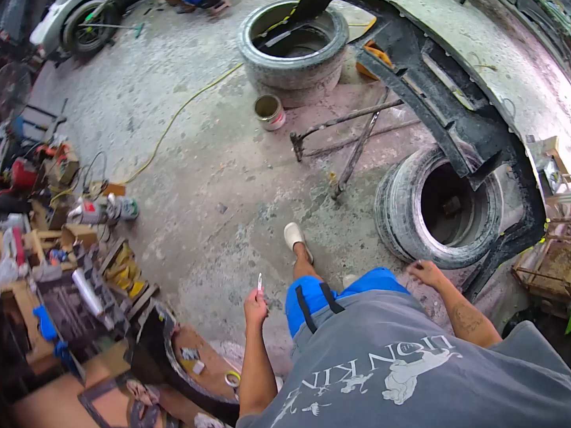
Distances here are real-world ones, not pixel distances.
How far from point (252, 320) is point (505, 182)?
1929 millimetres

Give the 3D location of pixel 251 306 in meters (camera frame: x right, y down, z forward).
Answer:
(-0.099, 0.259, 0.644)

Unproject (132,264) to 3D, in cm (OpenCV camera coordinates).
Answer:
(-117.6, 38.4, 155.4)

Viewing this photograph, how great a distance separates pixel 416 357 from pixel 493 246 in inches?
40.36

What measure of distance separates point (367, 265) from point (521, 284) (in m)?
1.26

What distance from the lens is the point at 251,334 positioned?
1.827 ft

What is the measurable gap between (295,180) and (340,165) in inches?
11.11

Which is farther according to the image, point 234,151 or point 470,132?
point 234,151

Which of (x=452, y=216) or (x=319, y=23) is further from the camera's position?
(x=452, y=216)

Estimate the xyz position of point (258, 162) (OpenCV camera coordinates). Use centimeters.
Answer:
(-16.9, -31.0, 144.4)

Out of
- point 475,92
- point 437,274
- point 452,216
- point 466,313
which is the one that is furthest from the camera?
point 452,216

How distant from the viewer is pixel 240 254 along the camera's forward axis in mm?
1460

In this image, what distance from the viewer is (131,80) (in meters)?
1.60

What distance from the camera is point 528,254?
113.5 centimetres

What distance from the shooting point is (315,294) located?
0.66m

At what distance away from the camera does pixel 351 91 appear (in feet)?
4.60

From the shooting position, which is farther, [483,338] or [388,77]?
[388,77]

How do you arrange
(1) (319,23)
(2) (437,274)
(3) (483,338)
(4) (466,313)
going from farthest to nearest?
(1) (319,23) > (2) (437,274) > (4) (466,313) > (3) (483,338)

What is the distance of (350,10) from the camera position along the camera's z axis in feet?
4.60

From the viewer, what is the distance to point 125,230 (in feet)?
5.40

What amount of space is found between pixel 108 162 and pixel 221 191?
3.889 feet

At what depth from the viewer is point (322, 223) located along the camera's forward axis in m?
1.40

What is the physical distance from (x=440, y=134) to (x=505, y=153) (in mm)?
357
